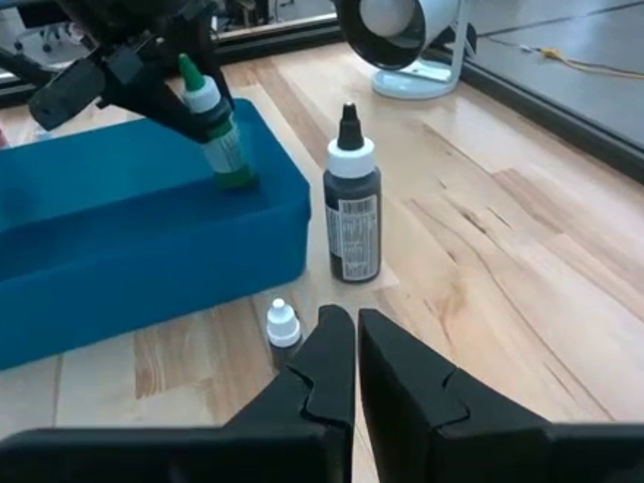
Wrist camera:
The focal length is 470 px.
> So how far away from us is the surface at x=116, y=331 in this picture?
29.6 cm
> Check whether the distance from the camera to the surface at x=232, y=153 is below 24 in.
Yes
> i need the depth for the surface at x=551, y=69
284.0 cm
